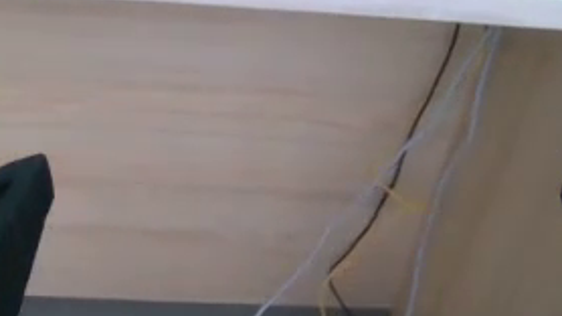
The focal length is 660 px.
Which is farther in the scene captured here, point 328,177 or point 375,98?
point 328,177

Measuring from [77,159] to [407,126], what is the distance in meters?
0.521

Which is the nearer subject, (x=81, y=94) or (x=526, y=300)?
(x=526, y=300)

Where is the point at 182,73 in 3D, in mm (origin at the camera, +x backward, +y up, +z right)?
(-953, 118, -142)

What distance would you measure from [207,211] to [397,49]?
0.429 metres

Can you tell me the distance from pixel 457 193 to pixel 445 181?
5.0 centimetres

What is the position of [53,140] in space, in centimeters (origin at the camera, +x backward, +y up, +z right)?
(-102.7, 2.6, -35.7)

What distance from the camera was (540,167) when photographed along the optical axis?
0.772m

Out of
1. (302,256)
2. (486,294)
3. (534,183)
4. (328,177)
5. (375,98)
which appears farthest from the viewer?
(302,256)

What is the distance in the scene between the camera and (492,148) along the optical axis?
899 millimetres

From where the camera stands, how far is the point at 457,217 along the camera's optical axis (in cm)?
99.9

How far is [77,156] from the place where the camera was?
41.36 inches

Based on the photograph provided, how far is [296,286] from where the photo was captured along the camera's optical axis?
1.282 metres

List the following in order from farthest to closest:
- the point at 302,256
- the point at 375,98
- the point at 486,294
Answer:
the point at 302,256 > the point at 375,98 > the point at 486,294

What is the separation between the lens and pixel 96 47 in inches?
36.18

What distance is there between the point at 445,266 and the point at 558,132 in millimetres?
361

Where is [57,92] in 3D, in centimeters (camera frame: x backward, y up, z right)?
(-96.6, 9.5, -32.8)

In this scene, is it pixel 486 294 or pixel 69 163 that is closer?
pixel 486 294

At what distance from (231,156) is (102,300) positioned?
1.480ft

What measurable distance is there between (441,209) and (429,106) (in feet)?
0.588

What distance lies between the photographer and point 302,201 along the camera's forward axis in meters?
1.127

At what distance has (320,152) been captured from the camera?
1.054m

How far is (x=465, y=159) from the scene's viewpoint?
0.977 metres
